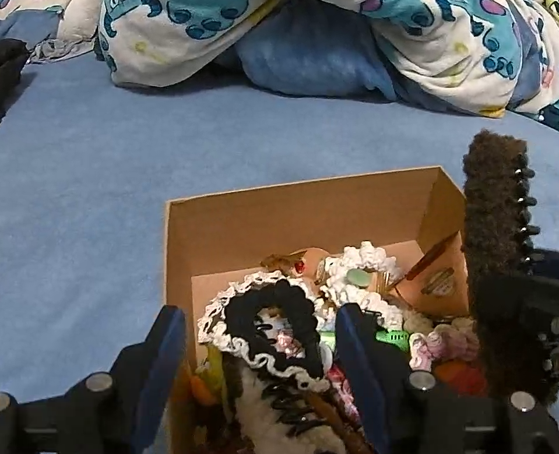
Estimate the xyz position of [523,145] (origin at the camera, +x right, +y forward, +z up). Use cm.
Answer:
(10.6, 12.6, 3.4)

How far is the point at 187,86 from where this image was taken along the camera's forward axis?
1.756 feet

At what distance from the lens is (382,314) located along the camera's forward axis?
0.198 metres

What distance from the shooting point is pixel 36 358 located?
8.17 inches

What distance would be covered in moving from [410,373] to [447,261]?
0.131m

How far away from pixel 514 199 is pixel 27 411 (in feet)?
0.586

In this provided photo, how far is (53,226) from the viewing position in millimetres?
307

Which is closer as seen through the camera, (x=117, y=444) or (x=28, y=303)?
(x=117, y=444)

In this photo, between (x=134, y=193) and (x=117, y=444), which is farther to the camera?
(x=134, y=193)

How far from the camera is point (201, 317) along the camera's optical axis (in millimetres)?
246

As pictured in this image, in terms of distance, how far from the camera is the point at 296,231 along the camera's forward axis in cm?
25.6

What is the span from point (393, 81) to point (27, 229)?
0.507 metres

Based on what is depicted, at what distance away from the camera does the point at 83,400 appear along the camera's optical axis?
66 mm

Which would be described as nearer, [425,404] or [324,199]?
[425,404]

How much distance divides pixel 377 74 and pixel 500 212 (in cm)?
39.2

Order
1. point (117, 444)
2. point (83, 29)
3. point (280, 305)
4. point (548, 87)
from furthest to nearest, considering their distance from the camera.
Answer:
point (83, 29) > point (548, 87) > point (280, 305) > point (117, 444)

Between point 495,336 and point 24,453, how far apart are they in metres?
0.156

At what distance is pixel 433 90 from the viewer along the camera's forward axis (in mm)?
445

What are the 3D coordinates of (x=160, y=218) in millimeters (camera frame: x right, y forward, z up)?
(-110, 320, 8)

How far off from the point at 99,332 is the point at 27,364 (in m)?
0.065

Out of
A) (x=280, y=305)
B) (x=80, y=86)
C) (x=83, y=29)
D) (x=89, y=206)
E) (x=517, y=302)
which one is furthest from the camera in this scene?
(x=83, y=29)

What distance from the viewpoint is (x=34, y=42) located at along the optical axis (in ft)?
2.183

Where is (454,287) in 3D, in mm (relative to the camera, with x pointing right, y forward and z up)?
(100, 184, -34)
